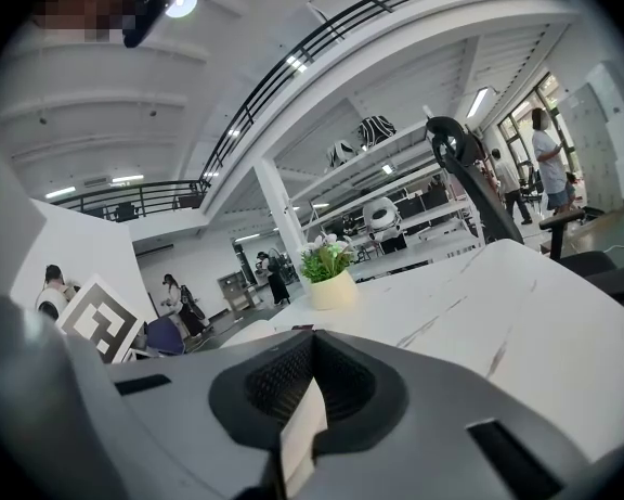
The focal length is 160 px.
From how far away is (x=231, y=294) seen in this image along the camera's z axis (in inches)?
189.23

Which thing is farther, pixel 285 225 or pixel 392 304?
pixel 285 225

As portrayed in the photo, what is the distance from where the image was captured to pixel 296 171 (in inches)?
140.96

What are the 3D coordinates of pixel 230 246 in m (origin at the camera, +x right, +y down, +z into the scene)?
(-2.782, -0.110, 5.230)

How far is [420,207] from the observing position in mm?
1969

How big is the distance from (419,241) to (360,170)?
1.303 metres

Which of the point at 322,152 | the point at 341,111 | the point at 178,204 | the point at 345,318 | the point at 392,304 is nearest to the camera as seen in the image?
the point at 392,304

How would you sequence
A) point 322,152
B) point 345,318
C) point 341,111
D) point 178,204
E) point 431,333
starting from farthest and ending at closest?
point 178,204
point 322,152
point 341,111
point 345,318
point 431,333

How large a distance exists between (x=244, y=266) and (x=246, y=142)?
421.6cm

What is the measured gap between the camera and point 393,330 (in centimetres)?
22.0

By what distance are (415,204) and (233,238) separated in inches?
209.09

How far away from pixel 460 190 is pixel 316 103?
17.833ft

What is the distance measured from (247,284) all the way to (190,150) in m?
4.705

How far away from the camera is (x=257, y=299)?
17.267 ft

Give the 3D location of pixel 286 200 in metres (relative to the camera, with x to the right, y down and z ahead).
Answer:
(-0.366, -0.714, 2.266)

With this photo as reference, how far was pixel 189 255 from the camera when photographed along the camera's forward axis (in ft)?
13.833

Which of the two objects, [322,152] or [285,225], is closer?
[285,225]

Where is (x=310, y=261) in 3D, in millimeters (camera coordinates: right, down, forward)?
(-4, 31, 422)

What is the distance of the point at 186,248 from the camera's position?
4205 mm

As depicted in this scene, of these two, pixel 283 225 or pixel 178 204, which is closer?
pixel 283 225

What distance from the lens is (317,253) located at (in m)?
0.414

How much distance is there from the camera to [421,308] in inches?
9.14

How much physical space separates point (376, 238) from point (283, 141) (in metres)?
1.762
